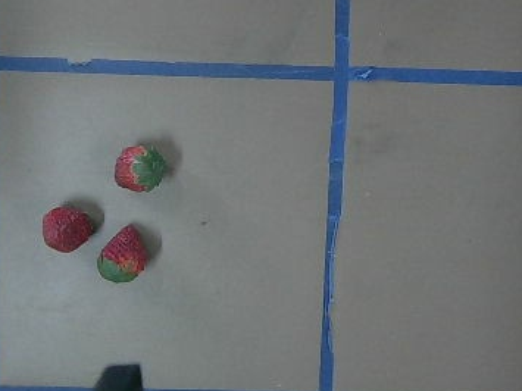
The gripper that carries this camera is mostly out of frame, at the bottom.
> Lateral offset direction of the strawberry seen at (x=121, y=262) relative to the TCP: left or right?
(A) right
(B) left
B
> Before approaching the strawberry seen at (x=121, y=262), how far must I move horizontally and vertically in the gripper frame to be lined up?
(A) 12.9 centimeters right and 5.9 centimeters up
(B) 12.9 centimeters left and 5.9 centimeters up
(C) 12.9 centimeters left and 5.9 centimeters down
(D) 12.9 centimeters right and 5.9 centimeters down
C
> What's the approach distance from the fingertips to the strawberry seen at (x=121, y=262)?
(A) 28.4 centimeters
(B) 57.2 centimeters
A
